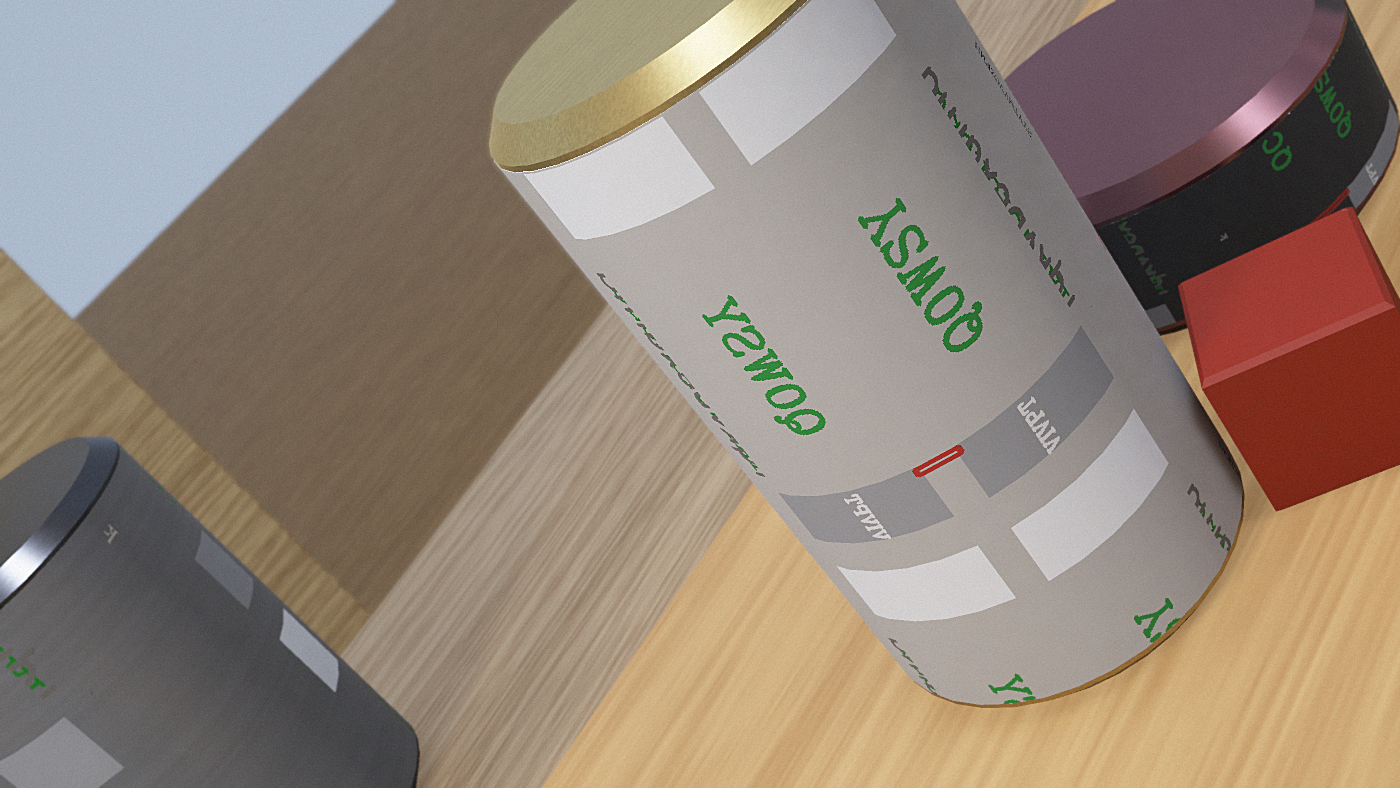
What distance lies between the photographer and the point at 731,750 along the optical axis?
0.291m

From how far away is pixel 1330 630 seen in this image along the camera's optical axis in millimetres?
230

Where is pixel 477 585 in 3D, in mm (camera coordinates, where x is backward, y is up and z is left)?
(-441, -53, 61)

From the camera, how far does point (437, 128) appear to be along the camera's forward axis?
12.084ft

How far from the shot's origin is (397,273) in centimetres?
299.8

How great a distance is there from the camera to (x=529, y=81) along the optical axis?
0.742 ft

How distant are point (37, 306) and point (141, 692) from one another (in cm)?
102.1

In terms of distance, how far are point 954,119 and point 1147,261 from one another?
0.315 ft

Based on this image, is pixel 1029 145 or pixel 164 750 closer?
pixel 1029 145

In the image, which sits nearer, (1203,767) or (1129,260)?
(1203,767)

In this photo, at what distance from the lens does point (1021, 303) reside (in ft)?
0.716

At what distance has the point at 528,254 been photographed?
2628 mm

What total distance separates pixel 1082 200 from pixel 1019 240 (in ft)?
0.263

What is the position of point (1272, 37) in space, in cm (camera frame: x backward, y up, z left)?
(-29.4, 6.6, -10.5)

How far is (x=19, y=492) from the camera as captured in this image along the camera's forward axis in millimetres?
352

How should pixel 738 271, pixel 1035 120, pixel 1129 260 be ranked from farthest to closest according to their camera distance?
pixel 1035 120 > pixel 1129 260 > pixel 738 271

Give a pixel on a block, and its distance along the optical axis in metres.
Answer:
[1302, 357], 0.236 metres

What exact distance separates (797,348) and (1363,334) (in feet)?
0.281
